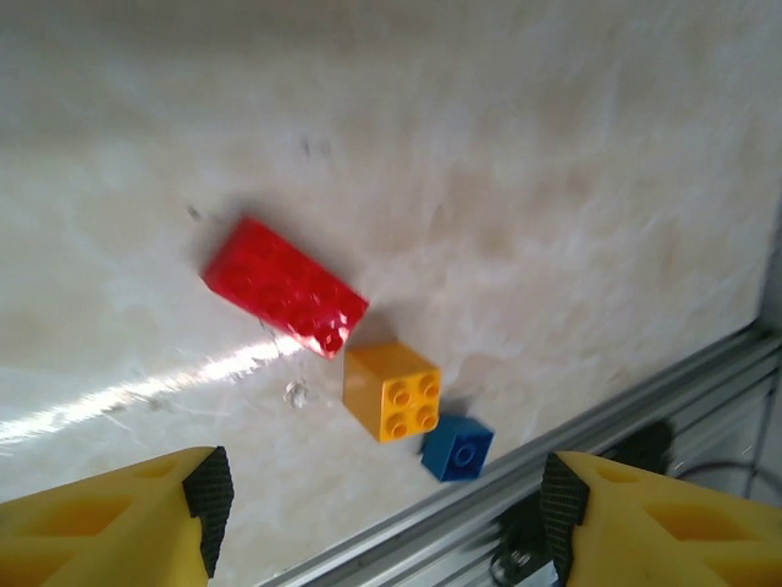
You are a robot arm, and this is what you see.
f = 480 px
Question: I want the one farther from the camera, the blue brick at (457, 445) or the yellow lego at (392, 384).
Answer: blue brick

